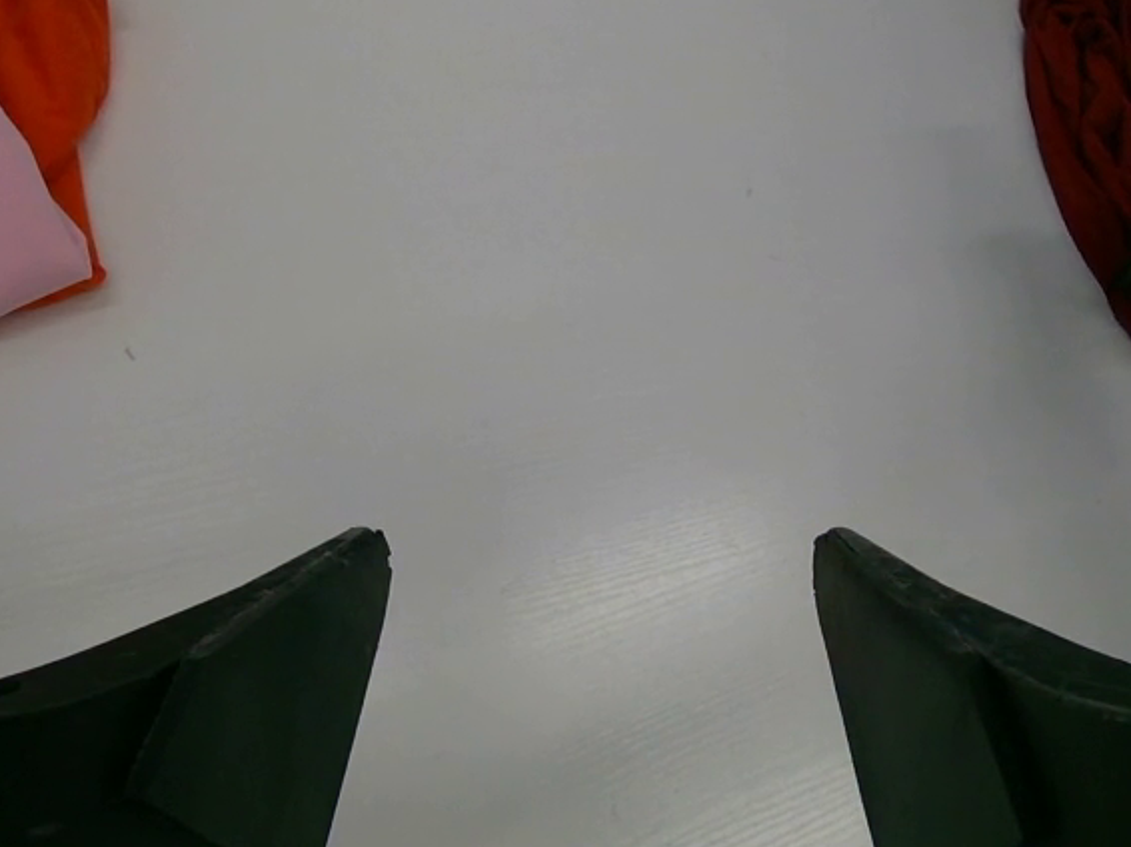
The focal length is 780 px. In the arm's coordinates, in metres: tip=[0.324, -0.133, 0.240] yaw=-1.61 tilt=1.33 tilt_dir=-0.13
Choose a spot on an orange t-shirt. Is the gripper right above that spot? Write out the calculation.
Orange t-shirt: pixel (48, 8)
Where the gripper would land: (463, 692)
Offset right in the picture ≈ -0.224 m
Offset up in the picture ≈ 0.300 m
Picture right, in the arm's axes = (cos(yaw), sin(yaw)) = (cos(-1.61), sin(-1.61)) = (-0.039, -0.999)
Picture up, in the arm's axes = (-sin(yaw), cos(yaw)) = (0.999, -0.039)
Move = offset right × picture right + offset up × picture up = -0.224 × (-0.039, -0.999) + 0.300 × (0.999, -0.039) = (0.308, 0.212) m
Goal = tip + move = (0.324, -0.133) + (0.308, 0.212) = (0.632, 0.079) m
Distance to move = √(0.308² + 0.212²) = 0.374 m
Lined up (within 0.02 m)? 0.374 ≥ 0.02, so no
